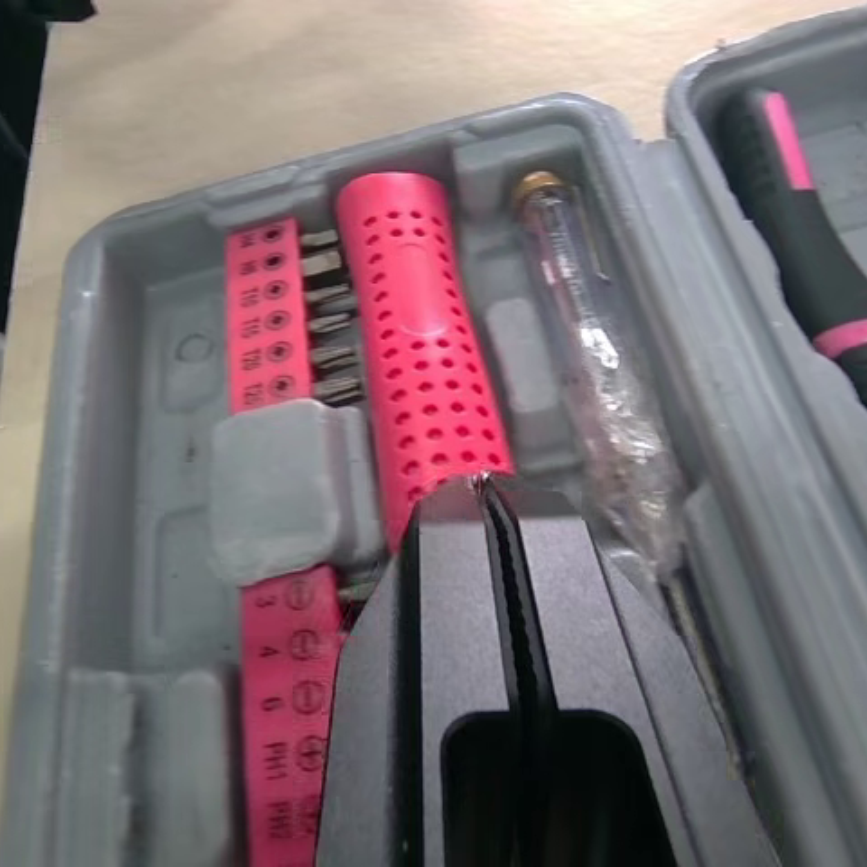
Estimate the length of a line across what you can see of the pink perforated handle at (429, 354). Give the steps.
Actual size: about 2.2 cm
Edges: (363, 365), (479, 347)
Size in the image = sqrt((479 - 363)^2 + (365 - 347)^2) = 117 px
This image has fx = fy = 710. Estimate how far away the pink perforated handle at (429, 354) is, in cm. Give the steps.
Depth = focal length * actual size / size in the image = 710 * 2.2 / 117 = 13.4 cm
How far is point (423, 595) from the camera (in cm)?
6.7
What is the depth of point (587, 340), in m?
0.129
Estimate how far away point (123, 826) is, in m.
0.104
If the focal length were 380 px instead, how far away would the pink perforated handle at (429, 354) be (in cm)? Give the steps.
Depth = focal length * actual size / size in the image = 380 * 2.2 / 117 = 7.1 cm
